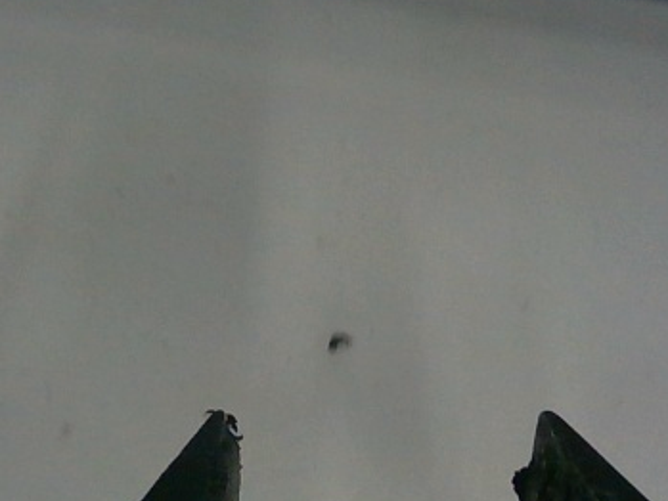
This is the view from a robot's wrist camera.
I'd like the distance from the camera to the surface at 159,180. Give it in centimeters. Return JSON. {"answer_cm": 22.8}
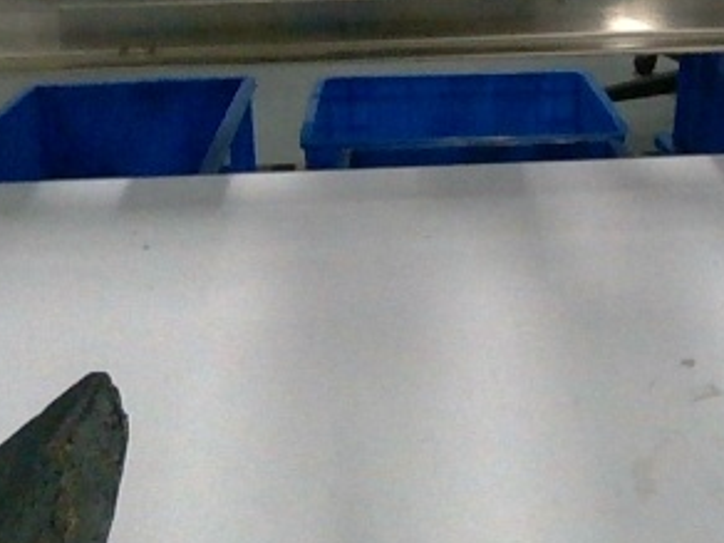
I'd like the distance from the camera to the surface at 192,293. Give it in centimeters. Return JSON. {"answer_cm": 47.8}
